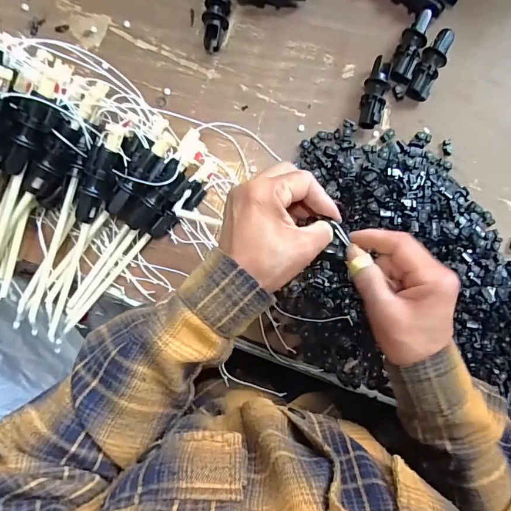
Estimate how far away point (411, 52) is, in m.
0.38
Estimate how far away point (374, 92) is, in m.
0.38
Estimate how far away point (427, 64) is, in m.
0.38
